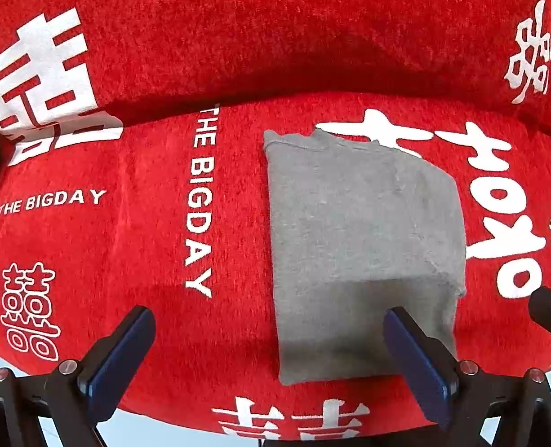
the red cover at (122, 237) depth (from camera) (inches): 14.3
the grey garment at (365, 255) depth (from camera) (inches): 11.0
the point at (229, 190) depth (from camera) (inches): 14.1
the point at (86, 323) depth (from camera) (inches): 12.8
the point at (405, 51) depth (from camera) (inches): 11.8
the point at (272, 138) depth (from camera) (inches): 13.5
